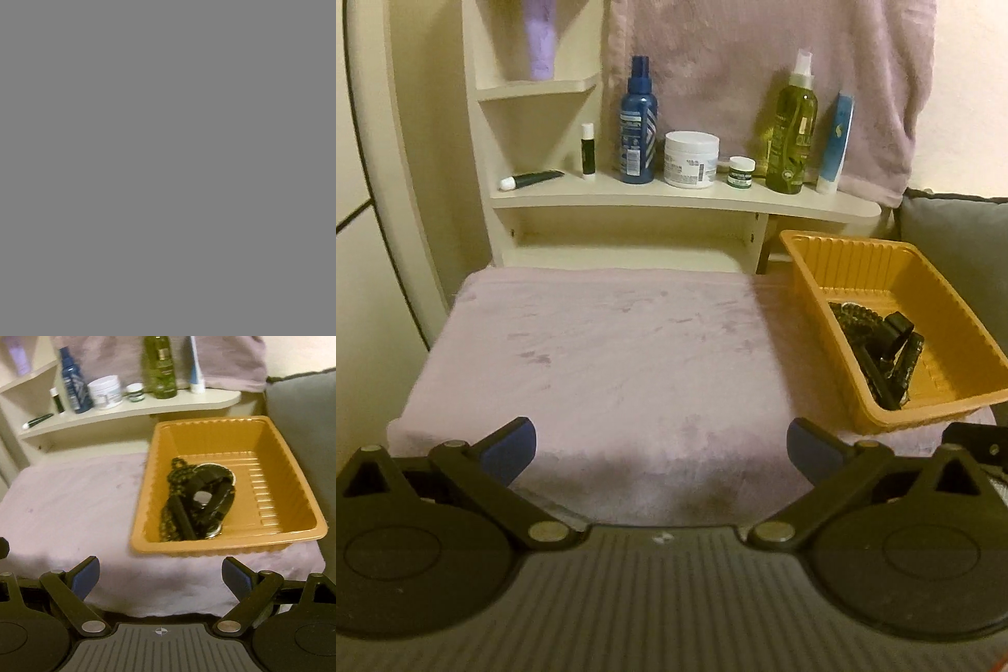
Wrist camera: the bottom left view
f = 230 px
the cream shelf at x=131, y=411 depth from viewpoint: 38.8cm
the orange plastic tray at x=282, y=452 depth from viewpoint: 29.6cm
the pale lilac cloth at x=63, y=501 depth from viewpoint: 38.2cm
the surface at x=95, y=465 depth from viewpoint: 44.1cm
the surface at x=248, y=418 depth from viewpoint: 36.0cm
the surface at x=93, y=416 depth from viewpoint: 40.0cm
